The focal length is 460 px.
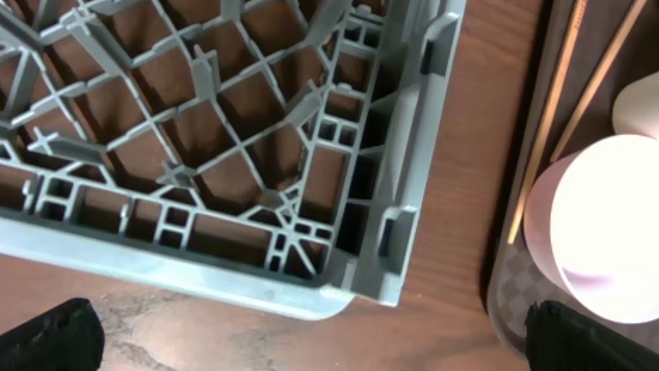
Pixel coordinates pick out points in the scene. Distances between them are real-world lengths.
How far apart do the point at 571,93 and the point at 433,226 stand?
14.6 cm

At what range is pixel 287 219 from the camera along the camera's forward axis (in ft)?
0.945

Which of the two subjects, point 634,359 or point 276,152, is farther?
point 276,152

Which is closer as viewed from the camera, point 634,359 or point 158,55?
point 634,359

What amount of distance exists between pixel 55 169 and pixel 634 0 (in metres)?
0.429

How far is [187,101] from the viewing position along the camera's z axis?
10.81 inches

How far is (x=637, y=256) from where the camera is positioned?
0.332m

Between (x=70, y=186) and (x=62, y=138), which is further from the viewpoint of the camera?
(x=70, y=186)

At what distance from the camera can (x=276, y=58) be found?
0.280 meters

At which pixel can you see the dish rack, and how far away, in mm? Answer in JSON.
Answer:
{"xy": [211, 122], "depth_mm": 285}

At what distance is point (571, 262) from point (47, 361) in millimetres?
339

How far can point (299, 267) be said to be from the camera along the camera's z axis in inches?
11.39

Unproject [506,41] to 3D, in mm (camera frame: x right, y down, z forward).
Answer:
(130, -106, 336)

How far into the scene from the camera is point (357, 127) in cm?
29.3

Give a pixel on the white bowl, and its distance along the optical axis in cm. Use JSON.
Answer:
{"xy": [620, 228], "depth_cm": 33.6}

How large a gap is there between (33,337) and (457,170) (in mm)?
289

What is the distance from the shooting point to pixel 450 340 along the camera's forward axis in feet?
1.062

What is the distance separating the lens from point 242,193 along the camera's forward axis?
11.34 inches

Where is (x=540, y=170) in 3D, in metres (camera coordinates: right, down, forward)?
(0.152, -0.011, 0.334)
